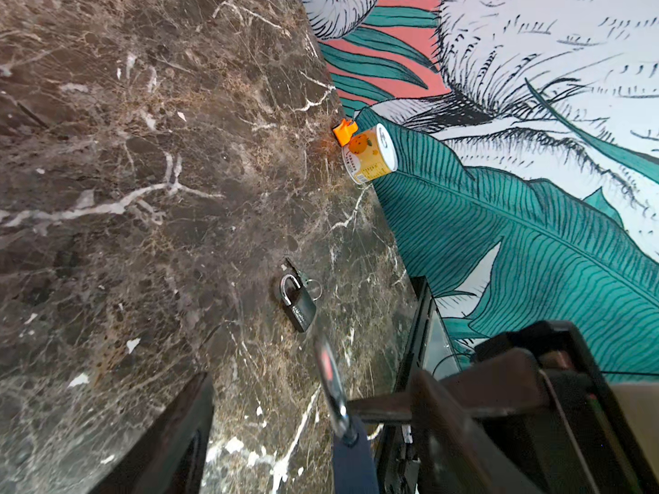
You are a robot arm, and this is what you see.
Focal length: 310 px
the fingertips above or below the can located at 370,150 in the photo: Below.
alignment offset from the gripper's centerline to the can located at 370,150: Right 10cm, down 4cm.
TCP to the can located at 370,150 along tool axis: 39cm.
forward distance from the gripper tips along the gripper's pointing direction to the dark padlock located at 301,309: 16cm.
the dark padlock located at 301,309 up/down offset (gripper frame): Down 12cm.
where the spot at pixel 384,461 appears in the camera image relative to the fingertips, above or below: Below.
